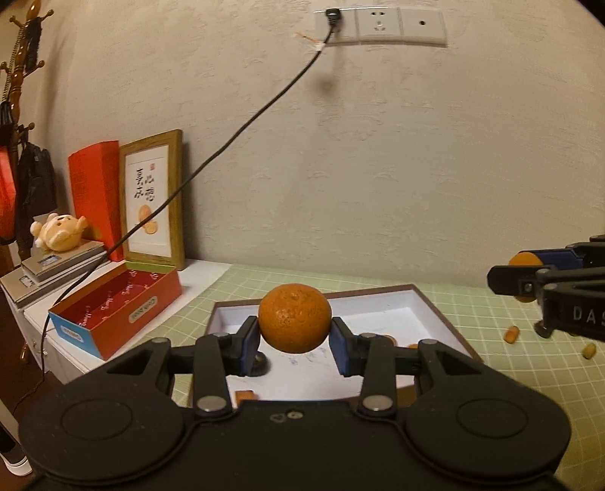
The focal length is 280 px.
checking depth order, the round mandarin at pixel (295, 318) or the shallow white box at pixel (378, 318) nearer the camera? round mandarin
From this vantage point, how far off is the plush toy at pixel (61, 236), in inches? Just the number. 24.3
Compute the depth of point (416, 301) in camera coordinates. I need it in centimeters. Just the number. 43.6
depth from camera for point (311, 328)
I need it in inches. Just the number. 5.5
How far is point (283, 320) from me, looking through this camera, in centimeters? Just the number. 14.0
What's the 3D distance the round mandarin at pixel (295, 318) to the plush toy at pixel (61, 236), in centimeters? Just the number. 85.5
